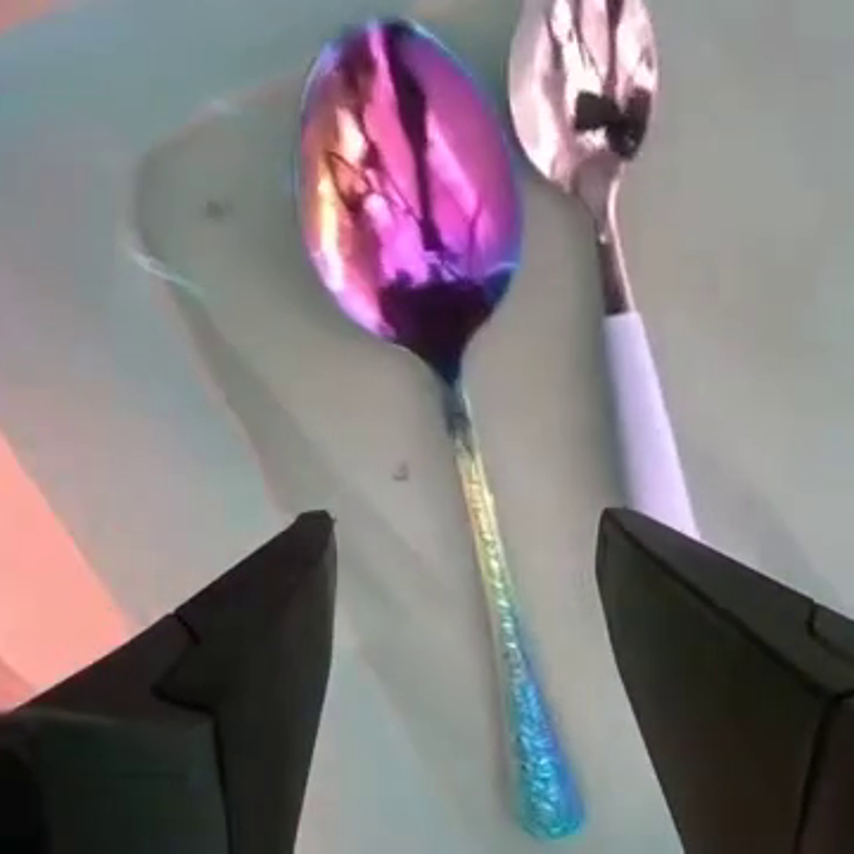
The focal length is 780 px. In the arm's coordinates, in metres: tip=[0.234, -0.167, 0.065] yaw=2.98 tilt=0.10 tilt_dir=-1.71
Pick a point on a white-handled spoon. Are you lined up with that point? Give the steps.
White-handled spoon: pixel (610, 226)
Going straight down, the gripper lands at: (460, 424)
Offset right in the picture ≈ 0.030 m
Offset up in the picture ≈ 0.044 m
Picture right, in the arm's axes = (cos(yaw), sin(yaw)) = (cos(2.98), sin(2.98)) = (-0.987, 0.161)
Picture up, in the arm's axes = (-sin(yaw), cos(yaw)) = (-0.161, -0.987)
Move = offset right × picture right + offset up × picture up = 0.030 × (-0.987, 0.161) + 0.044 × (-0.161, -0.987) = (-0.037, -0.039) m
Goal = tip + move = (0.234, -0.167) + (-0.037, -0.039) = (0.197, -0.206) m
Length of the move = √((-0.037)² + (-0.039)²) = 0.054 m
Lined up (within 0.02 m)? 0.054 ≥ 0.02, so no
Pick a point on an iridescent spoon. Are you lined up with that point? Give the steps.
Iridescent spoon: pixel (440, 309)
Going straight down, the gripper lands at: (460, 424)
Offset right in the picture ≈ -0.006 m
Offset up in the picture ≈ 0.028 m
Picture right, in the arm's axes = (cos(yaw), sin(yaw)) = (cos(2.98), sin(2.98)) = (-0.987, 0.161)
Picture up, in the arm's axes = (-sin(yaw), cos(yaw)) = (-0.161, -0.987)
Move = offset right × picture right + offset up × picture up = -0.006 × (-0.987, 0.161) + 0.028 × (-0.161, -0.987) = (0.001, -0.029) m
Goal = tip + move = (0.234, -0.167) + (0.001, -0.029) = (0.235, -0.196) m
Length of the move = √(0.001² + (-0.029)²) = 0.029 m
Lined up (within 0.02 m)? 0.029 ≥ 0.02, so no
